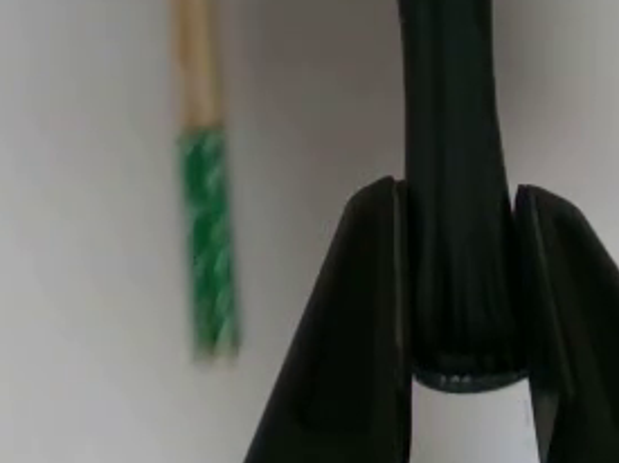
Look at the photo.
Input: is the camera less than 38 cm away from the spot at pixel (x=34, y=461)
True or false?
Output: True.
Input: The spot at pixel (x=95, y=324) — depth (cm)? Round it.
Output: 25 cm.
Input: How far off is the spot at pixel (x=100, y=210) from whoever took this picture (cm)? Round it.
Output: 25 cm.
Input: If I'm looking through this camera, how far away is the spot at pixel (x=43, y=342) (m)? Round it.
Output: 0.25 m.
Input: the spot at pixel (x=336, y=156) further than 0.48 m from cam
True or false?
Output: False.
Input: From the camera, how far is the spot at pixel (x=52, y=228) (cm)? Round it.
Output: 25 cm.
